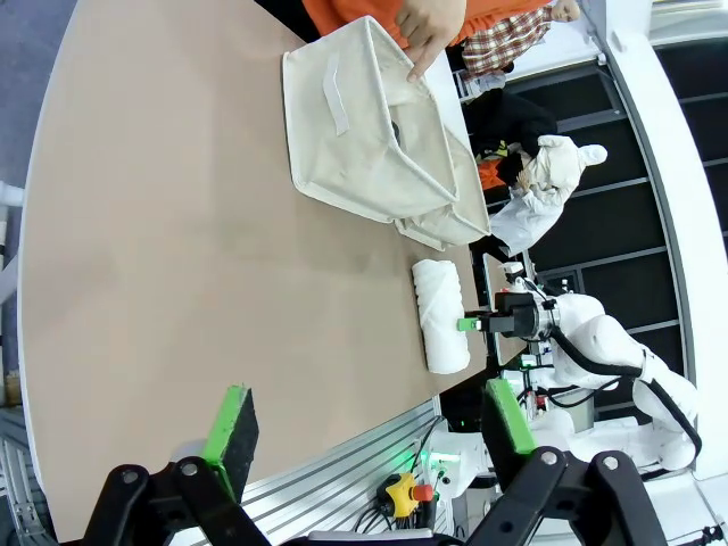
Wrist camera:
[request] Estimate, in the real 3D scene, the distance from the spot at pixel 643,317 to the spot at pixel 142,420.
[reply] Somewhere around 471.7 cm.
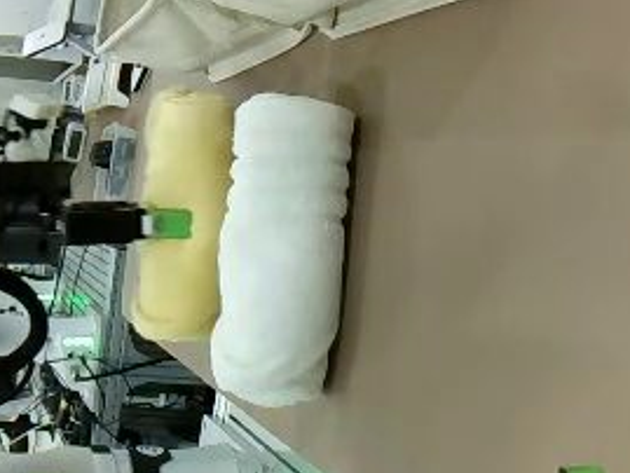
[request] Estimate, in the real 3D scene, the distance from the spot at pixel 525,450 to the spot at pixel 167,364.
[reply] Somewhere around 183.4 cm.
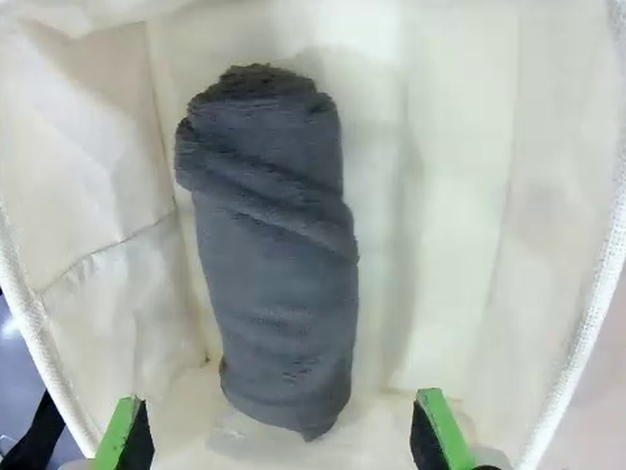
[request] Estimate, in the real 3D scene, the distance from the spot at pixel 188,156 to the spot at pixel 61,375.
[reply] Somewhere around 12.5 cm.
